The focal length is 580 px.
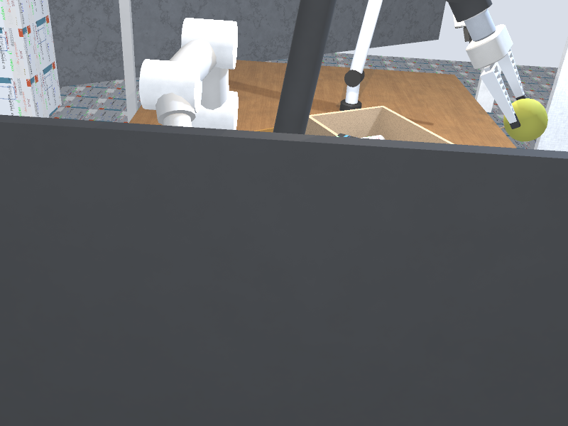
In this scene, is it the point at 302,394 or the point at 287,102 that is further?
the point at 287,102

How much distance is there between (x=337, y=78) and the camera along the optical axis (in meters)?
2.31

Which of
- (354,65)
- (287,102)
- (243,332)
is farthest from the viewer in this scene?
(354,65)

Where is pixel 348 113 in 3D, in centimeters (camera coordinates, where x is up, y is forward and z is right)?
(27.8, 162.2, 18.2)

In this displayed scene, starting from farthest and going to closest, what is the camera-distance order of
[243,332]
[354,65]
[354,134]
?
1. [354,65]
2. [354,134]
3. [243,332]

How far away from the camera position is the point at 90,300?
2.276 feet

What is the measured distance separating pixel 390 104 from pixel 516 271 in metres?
1.49

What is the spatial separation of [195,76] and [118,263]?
556mm

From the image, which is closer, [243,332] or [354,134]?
[243,332]

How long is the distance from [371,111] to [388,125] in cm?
6.4

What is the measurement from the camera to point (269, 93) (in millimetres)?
2093

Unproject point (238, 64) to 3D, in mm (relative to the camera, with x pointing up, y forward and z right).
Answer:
(612, 2390, -189)

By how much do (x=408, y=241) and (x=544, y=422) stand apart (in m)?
0.36

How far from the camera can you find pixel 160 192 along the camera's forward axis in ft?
2.03

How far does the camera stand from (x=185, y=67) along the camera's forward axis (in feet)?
3.69

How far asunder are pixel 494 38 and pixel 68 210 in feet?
2.30

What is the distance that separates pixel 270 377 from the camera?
2.467 ft

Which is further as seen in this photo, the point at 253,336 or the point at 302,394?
the point at 302,394

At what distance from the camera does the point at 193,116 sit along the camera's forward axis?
1149mm

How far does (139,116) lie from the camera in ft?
5.94

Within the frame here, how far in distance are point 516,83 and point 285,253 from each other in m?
0.62

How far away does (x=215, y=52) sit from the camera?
3.919 feet

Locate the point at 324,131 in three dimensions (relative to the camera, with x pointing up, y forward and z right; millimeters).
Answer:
(211, 1500, 104)
